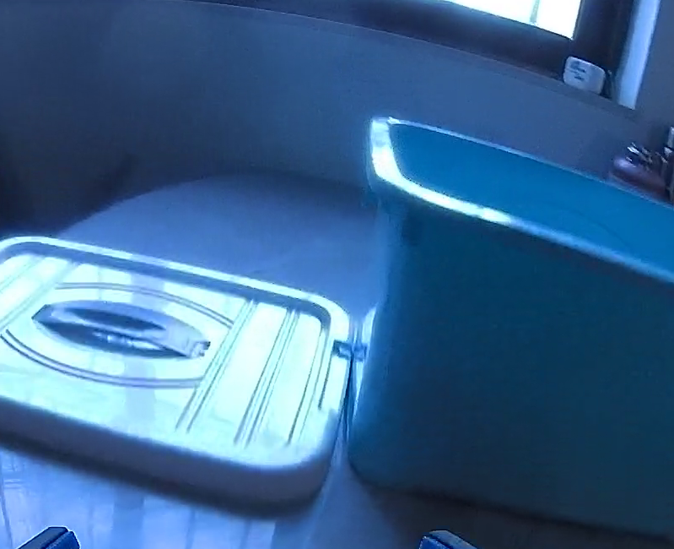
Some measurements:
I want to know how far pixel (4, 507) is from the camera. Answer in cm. around 27.0 cm
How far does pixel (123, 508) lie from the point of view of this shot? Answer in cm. around 29.2 cm
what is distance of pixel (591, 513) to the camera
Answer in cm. around 34.8 cm
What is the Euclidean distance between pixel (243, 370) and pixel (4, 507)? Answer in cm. around 17.9 cm
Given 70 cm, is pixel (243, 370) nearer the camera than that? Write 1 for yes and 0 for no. 1
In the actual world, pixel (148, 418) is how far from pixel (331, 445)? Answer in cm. around 10.5 cm
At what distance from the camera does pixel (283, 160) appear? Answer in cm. around 92.8 cm
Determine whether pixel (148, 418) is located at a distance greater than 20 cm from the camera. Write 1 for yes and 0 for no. 1
